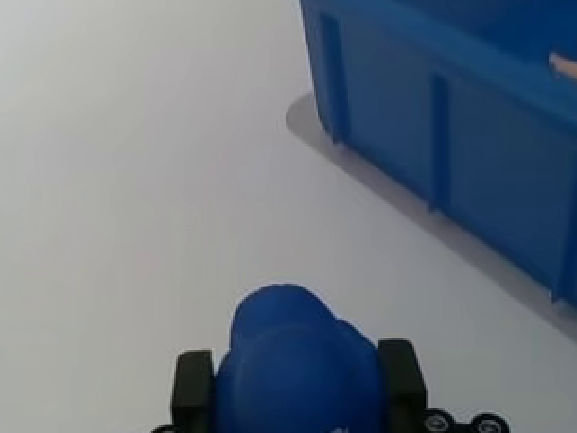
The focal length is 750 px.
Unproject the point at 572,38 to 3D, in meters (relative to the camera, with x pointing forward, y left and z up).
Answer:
(0.280, -0.107, 0.067)

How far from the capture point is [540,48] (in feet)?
0.910

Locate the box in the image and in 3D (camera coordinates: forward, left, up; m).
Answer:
(447, 59), at (0.172, -0.037, 0.037)

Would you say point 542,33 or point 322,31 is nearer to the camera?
point 322,31

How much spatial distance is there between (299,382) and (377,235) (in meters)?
0.090

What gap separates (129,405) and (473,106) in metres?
0.118

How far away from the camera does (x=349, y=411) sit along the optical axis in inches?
5.99

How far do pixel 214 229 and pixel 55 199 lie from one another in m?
0.061

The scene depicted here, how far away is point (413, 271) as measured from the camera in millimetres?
222

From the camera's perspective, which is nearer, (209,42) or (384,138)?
(384,138)

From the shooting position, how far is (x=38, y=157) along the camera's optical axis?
0.276 m

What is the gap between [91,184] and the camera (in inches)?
10.35

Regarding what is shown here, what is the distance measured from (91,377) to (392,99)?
0.378 feet

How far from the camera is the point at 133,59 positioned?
0.315 metres

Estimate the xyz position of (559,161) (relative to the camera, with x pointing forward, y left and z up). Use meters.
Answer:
(0.171, -0.061, 0.013)

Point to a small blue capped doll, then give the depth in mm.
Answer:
(299, 420), 149 mm

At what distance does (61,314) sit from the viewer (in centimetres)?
22.5

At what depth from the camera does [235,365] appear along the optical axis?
0.515ft

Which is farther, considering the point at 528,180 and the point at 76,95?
the point at 76,95
